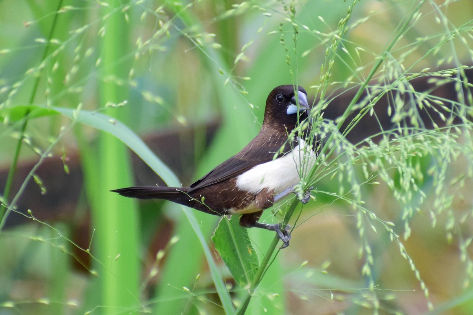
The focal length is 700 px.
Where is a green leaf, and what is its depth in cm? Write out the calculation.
Position in the image: (236, 251)
Opposite edges: (222, 217), (250, 284)
Apparent size = sqrt((250 - 222)^2 + (284 - 217)^2) = 73 px
Actual size: about 3.2 cm
Depth = focal length * actual size / apparent size = 700 * 3.2 / 73 = 30.7 cm
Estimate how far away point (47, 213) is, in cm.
45.0
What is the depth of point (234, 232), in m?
0.32
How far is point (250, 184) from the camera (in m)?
0.34
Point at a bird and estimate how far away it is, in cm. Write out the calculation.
Position in the image: (251, 168)
Opposite edges: (196, 209), (308, 118)
Apparent size = sqrt((308 - 196)^2 + (209 - 118)^2) = 144 px
Actual size: about 7.1 cm
Depth = focal length * actual size / apparent size = 700 * 7.1 / 144 = 34.5 cm
